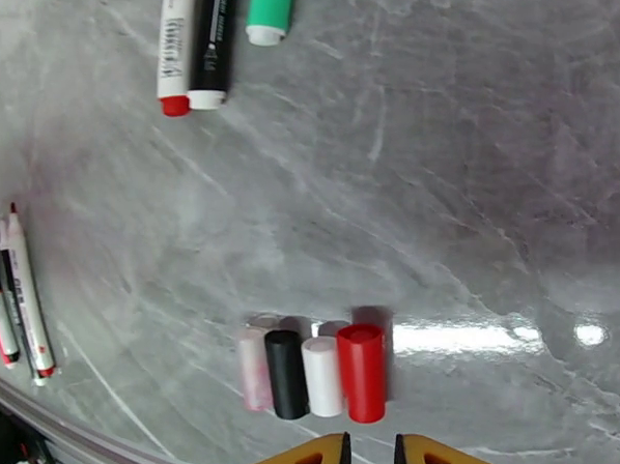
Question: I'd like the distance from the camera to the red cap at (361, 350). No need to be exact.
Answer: 0.16 meters

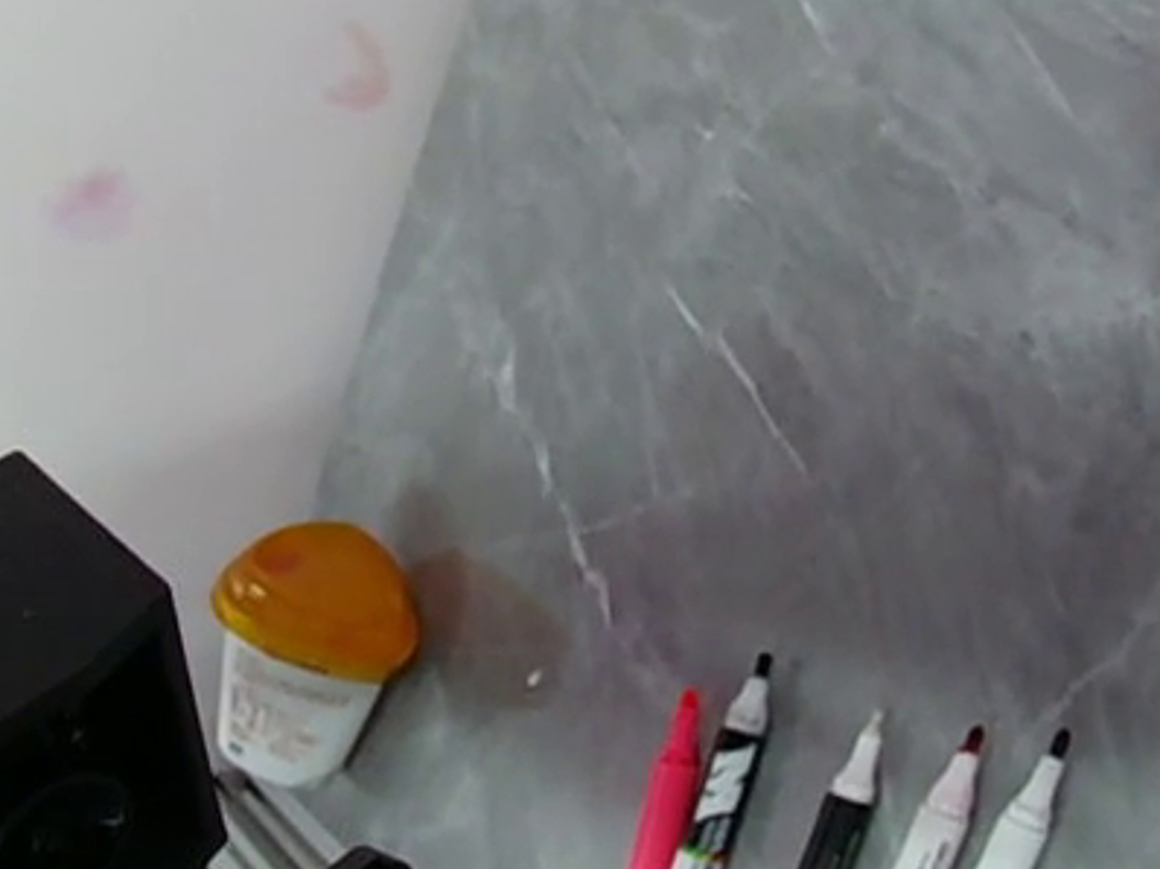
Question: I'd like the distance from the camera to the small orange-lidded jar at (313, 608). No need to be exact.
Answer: 0.53 meters

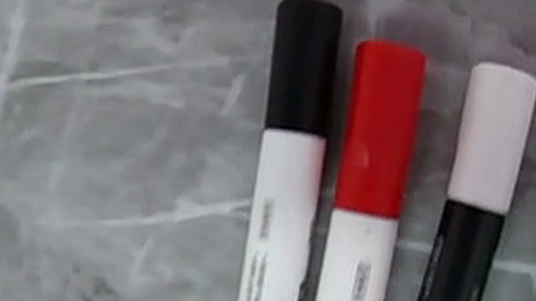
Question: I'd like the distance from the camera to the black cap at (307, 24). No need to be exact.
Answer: 0.16 meters

